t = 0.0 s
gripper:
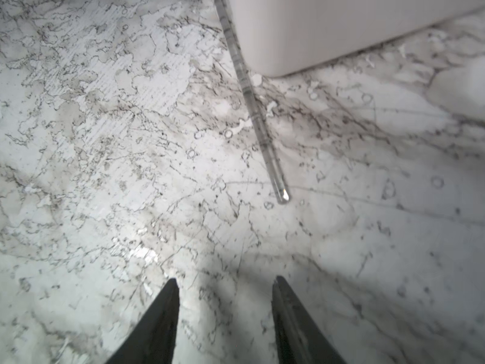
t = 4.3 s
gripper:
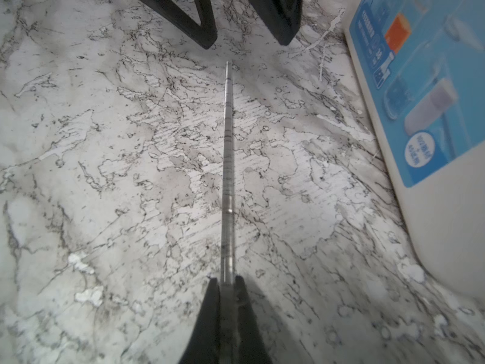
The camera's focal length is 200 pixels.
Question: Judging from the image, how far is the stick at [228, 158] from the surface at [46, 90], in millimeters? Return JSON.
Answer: {"result_mm": 147}

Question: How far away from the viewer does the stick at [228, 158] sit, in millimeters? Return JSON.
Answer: {"result_mm": 138}

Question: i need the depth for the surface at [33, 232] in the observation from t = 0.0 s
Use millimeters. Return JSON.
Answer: {"result_mm": 130}

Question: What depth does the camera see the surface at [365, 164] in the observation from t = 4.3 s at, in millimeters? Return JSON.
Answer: {"result_mm": 157}

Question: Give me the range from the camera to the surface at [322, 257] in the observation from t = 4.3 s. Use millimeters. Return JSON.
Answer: {"result_mm": 119}

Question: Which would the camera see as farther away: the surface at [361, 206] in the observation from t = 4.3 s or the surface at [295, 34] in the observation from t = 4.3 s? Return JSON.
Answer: {"result": "surface at [361, 206] in the observation from t = 4.3 s"}

